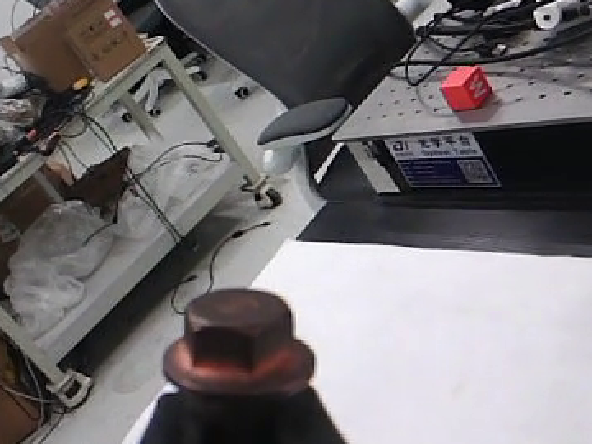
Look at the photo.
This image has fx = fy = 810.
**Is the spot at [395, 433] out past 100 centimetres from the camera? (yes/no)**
No.

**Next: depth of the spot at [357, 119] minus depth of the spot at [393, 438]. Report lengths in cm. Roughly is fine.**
About 32 centimetres.

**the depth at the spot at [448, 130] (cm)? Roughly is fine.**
About 78 centimetres.

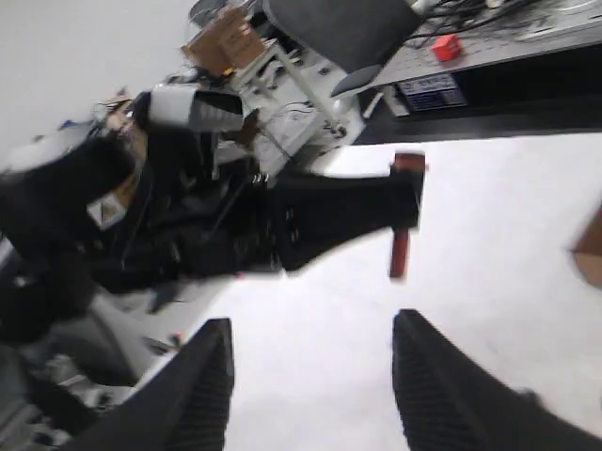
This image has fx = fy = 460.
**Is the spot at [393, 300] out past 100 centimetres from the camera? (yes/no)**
No.

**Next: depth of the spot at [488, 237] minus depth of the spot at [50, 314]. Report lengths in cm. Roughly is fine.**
About 23 centimetres.

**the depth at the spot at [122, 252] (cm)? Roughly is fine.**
About 25 centimetres.

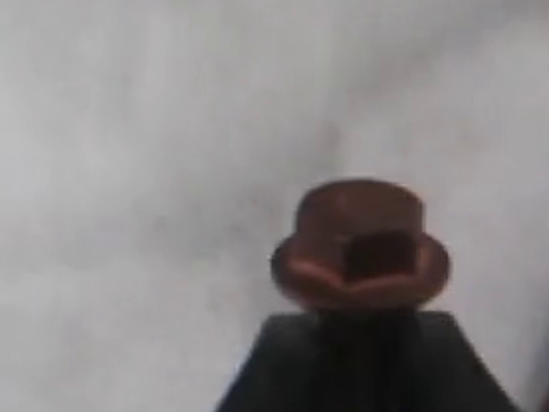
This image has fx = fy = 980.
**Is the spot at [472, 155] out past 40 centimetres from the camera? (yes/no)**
No.

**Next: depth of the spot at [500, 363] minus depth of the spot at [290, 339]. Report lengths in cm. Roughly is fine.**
About 8 centimetres.

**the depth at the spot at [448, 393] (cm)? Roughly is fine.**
About 9 centimetres.

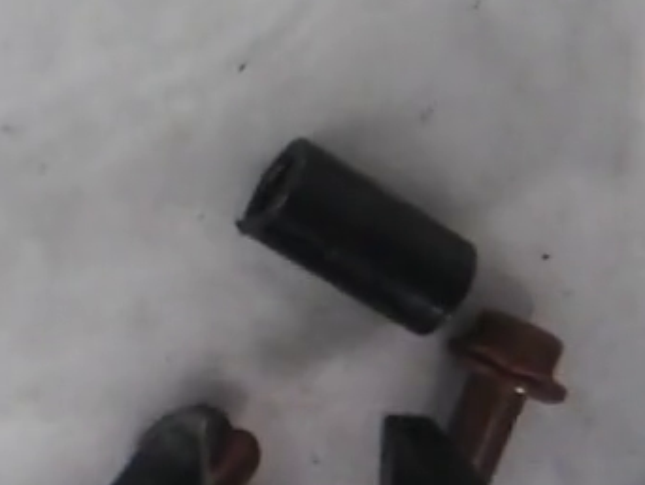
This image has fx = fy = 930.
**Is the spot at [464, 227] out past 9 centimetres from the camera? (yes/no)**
Yes.

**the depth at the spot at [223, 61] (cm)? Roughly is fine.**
About 16 centimetres.

